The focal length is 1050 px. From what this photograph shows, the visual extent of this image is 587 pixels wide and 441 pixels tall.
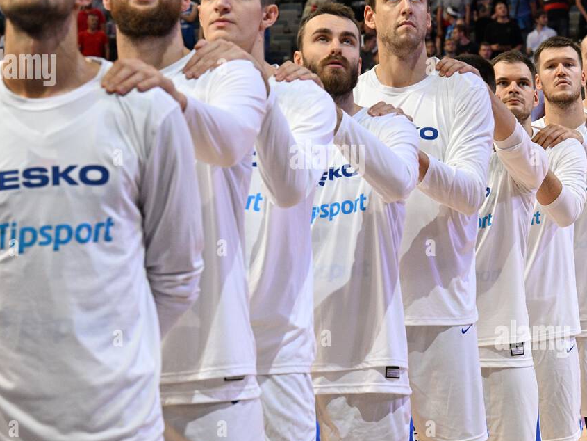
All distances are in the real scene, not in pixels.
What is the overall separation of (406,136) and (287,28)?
12.7 m

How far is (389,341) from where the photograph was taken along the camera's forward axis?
4169 millimetres

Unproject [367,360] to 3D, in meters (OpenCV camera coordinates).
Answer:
(0.29, 0.55, 4.17)

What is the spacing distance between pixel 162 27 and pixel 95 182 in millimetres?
946

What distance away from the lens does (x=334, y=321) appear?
4248 millimetres

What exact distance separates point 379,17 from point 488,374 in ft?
5.84

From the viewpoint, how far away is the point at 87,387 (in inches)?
103

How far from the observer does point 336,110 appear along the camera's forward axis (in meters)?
3.95

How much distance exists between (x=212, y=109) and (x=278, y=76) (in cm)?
89

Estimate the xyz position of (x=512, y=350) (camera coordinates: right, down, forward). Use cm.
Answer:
(104, 62, 500)

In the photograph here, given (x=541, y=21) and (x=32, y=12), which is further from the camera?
(x=541, y=21)

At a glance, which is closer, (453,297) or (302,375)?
(302,375)

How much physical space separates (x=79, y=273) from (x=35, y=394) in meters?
0.31

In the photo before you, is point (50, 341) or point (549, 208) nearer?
point (50, 341)

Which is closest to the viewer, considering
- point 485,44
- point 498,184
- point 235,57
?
point 235,57

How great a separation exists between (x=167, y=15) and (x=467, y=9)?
1284 cm

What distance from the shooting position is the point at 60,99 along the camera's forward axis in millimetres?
2753

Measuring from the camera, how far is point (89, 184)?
105 inches

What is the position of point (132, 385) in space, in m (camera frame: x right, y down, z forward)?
(-0.41, 0.42, 2.68)

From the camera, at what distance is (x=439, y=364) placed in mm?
4572

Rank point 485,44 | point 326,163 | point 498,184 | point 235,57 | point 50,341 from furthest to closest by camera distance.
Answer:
1. point 485,44
2. point 498,184
3. point 326,163
4. point 235,57
5. point 50,341

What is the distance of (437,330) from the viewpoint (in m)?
4.60

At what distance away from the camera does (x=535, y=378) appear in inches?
207
